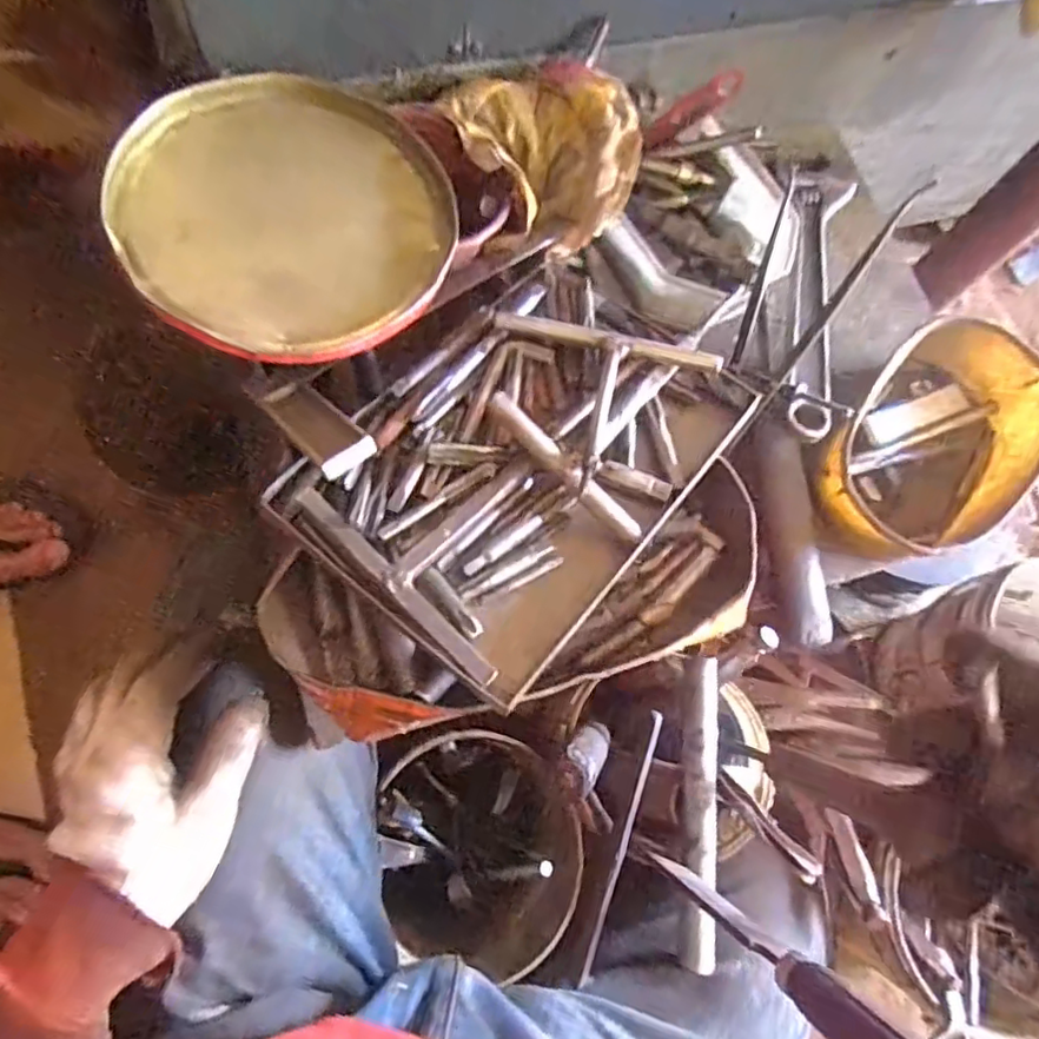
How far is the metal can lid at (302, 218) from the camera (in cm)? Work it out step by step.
Edge pixels: (100, 218), (457, 218)
True span ≈ 21.1 cm
Span in pixels = 457 − 100 = 357 px
Focal length ≈ 690 px
Distance = focal length × true span ÷ span in pixels = 690 × 21.1 ÷ 357 = 40.8 cm
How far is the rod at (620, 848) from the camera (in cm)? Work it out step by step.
Edge pixels: (657, 711), (578, 987)
True span ≈ 19.0 cm
Span in pixels = √((657 − 578)² + (987 − 711)²) = 287 px
Distance = focal length × true span ÷ span in pixels = 690 × 19.0 ÷ 287 = 45.7 cm
